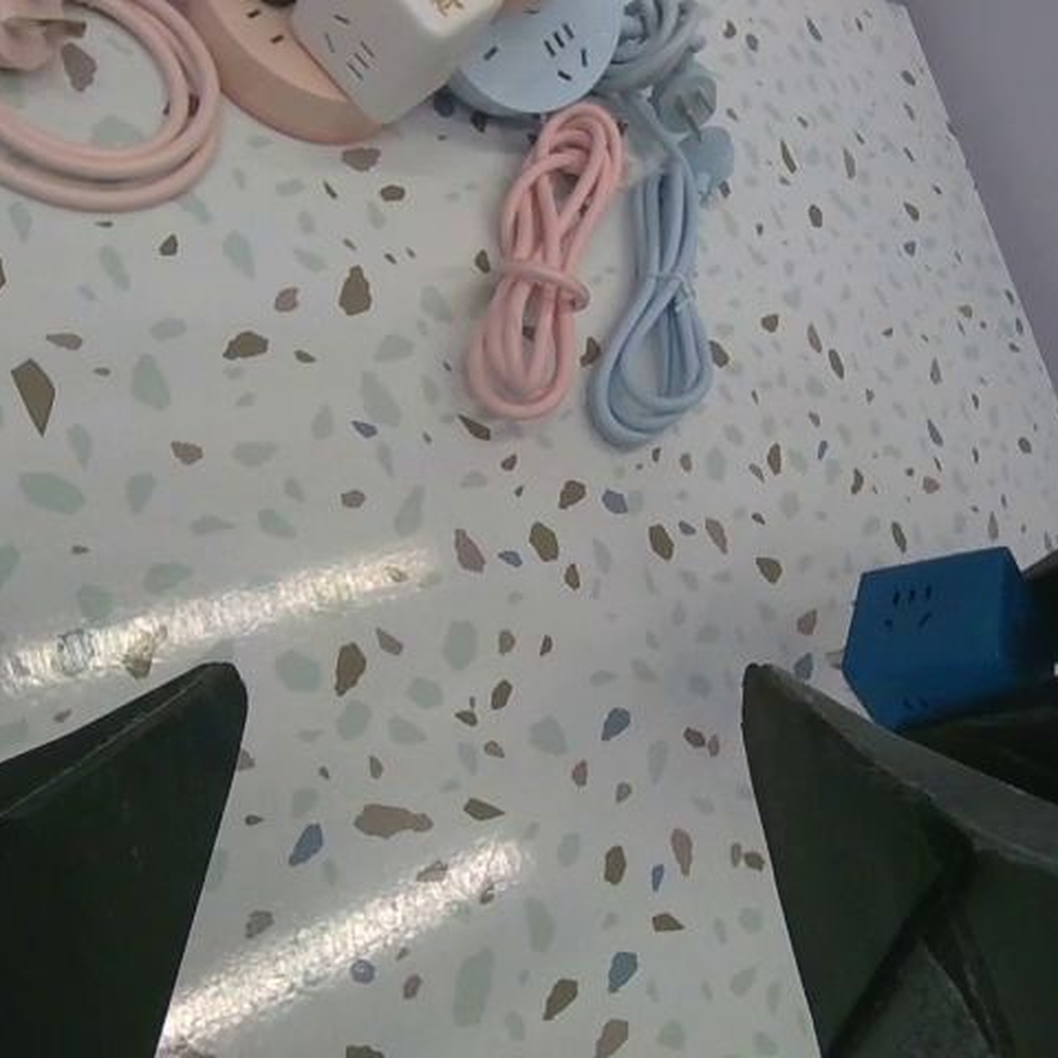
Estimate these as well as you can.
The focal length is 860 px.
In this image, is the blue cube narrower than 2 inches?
no
